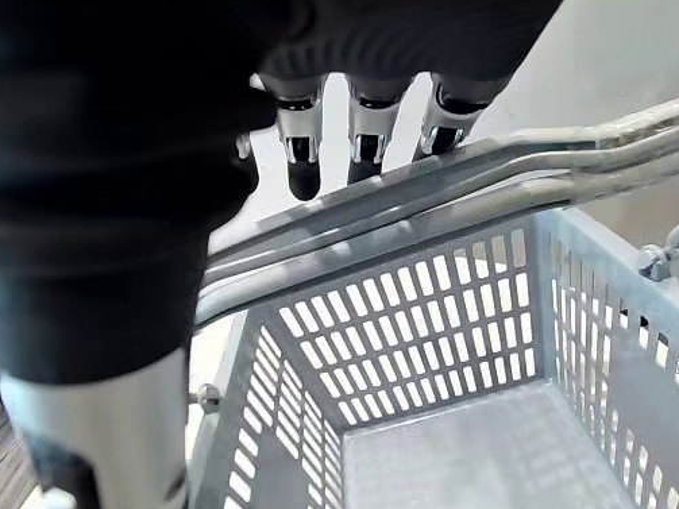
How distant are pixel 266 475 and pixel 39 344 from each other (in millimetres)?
230

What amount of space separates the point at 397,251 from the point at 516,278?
26.5cm

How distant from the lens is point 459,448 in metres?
0.36

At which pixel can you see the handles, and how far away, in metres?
[531, 162], 0.113 metres

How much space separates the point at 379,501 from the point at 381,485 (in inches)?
0.51

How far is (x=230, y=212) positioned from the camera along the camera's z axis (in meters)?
0.06

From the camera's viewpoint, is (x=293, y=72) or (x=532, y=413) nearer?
(x=293, y=72)

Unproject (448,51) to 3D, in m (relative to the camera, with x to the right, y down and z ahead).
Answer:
(0.020, -0.038, 0.079)

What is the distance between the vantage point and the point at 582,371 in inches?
12.50

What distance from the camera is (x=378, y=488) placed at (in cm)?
34.8

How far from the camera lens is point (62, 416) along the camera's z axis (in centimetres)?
6.2

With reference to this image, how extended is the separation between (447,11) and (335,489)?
355 mm

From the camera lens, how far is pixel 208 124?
0.06 m

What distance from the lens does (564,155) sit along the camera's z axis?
0.11 metres

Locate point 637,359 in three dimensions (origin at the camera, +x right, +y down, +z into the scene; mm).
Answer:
(163, 58, 237)

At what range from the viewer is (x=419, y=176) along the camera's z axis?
11.5 centimetres

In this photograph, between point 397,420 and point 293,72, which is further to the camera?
point 397,420

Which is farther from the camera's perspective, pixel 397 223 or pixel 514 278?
pixel 514 278
